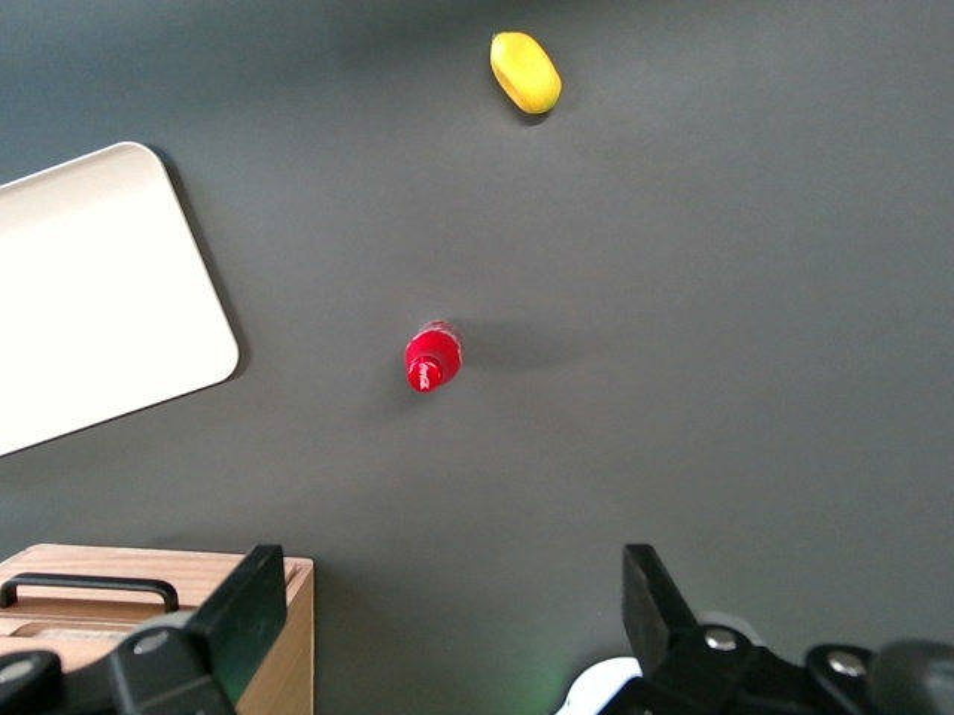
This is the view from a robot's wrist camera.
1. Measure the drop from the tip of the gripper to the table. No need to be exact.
~482 millimeters
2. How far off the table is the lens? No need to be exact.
~625 millimeters
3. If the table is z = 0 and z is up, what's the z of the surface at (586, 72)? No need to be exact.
~0 millimeters
